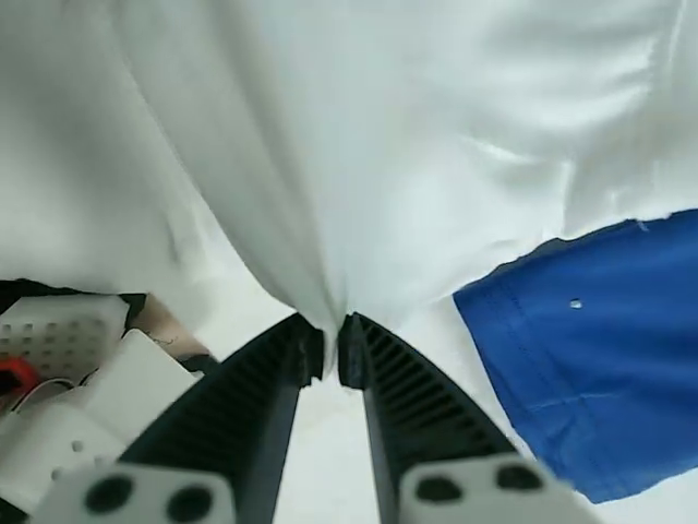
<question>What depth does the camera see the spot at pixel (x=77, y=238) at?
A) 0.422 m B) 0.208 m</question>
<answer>B) 0.208 m</answer>
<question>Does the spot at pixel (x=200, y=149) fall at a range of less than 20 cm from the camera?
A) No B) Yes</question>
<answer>B) Yes</answer>
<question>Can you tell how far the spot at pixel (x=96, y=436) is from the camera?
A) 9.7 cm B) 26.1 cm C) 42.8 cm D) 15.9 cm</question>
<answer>D) 15.9 cm</answer>
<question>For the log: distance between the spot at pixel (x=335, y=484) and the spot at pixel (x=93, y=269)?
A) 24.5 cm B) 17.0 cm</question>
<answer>B) 17.0 cm</answer>
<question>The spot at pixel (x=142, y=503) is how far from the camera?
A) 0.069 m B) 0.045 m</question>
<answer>A) 0.069 m</answer>
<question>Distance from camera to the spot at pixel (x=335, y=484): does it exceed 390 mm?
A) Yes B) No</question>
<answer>B) No</answer>
